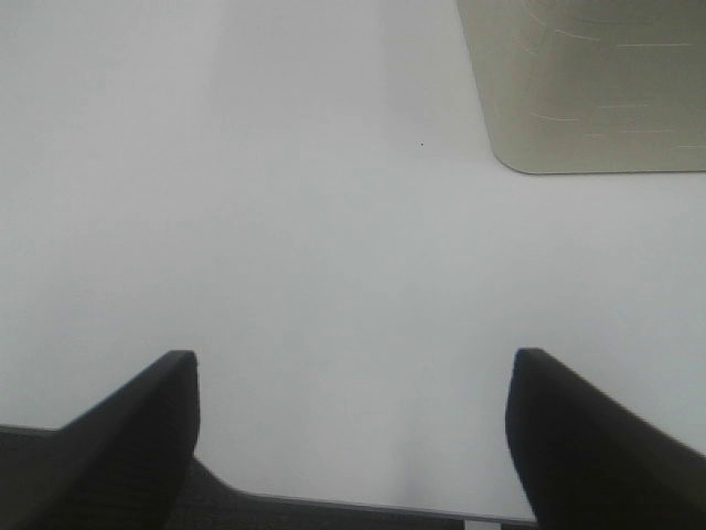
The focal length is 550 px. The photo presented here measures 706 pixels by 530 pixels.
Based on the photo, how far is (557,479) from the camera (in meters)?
0.098

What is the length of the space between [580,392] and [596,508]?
0.019 metres

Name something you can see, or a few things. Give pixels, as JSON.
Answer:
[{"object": "beige box", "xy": [589, 83]}]

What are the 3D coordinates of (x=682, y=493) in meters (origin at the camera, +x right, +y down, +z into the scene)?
(0.040, 0.030, 0.068)

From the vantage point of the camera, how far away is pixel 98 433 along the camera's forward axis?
0.083 m

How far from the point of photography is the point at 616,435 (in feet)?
0.273

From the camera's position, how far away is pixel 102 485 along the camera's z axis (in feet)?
0.250

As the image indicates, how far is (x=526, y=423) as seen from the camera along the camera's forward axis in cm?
11.0

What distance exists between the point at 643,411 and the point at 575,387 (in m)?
0.244

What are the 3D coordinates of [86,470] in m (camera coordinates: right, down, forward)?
(-0.035, 0.029, 0.073)

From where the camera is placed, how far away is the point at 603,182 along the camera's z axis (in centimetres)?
40.5

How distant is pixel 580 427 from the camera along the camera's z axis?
90 mm

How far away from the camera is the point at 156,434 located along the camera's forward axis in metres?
0.096
